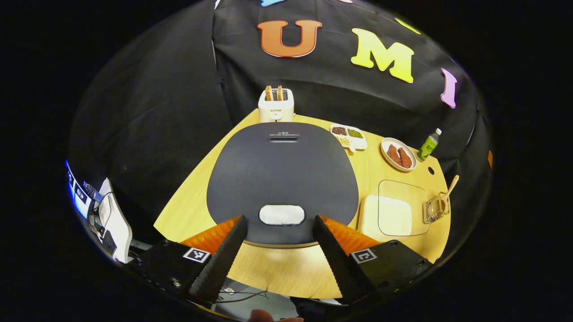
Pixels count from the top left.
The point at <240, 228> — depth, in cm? 12.1 cm.
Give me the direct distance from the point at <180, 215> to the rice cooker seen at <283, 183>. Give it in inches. 12.8 in.
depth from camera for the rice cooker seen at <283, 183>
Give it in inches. 7.0 in.
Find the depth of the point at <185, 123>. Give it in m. 0.586 m.
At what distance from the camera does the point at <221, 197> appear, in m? 0.162 m.
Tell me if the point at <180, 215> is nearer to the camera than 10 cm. No.
